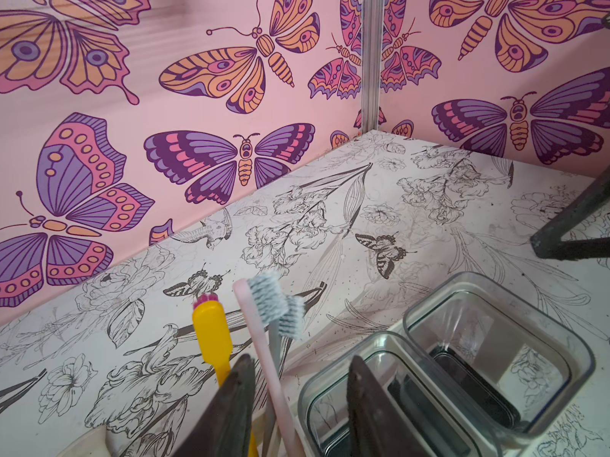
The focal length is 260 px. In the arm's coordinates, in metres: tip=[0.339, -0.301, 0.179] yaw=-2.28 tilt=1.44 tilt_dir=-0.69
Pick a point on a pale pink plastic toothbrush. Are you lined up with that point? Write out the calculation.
Pale pink plastic toothbrush: at (257, 337)
Spot straight below the gripper: (318, 435)
Gap right in the picture ≈ -0.018 m
Gap up in the picture ≈ 0.010 m
Picture right, in the arm's axes = (cos(yaw), sin(yaw)) = (cos(-2.28), sin(-2.28)) = (-0.651, -0.759)
Picture up, in the arm's axes = (-sin(yaw), cos(yaw)) = (0.759, -0.651)
Move = gap right × picture right + gap up × picture up = -0.018 × (-0.651, -0.759) + 0.010 × (0.759, -0.651) = (0.019, 0.007) m
Goal = tip + move = (0.339, -0.301) + (0.019, 0.007) = (0.358, -0.294) m
Distance to move = √(0.019² + 0.007²) = 0.02025 m
Lined up (within 0.02 m)? 0.02025 ≥ 0.02, so no
